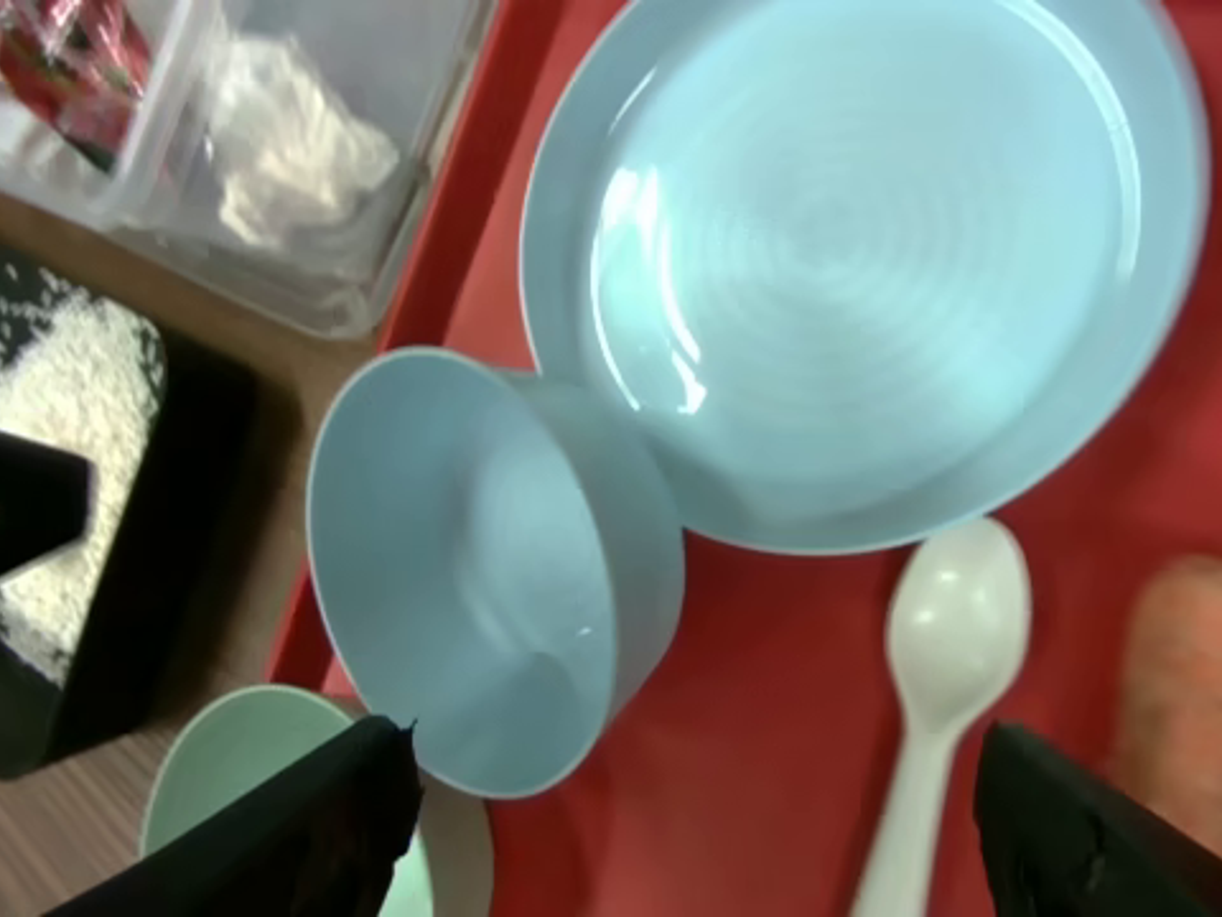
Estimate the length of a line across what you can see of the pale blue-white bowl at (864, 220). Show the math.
True size ~ 18.2 cm
Edges: (523, 276), (1190, 276)
Size in pixels = 1190 - 523 = 667 px
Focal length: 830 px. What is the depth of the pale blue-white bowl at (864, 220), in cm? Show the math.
Depth = focal length * true size / size in pixels = 830 * 18.2 / 667 = 22.6 cm
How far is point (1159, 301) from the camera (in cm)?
19.1
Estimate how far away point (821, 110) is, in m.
0.246
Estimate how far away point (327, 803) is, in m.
0.074
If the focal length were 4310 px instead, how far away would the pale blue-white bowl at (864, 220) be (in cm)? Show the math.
Depth = focal length * true size / size in pixels = 4310 * 18.2 / 667 = 117.6 cm
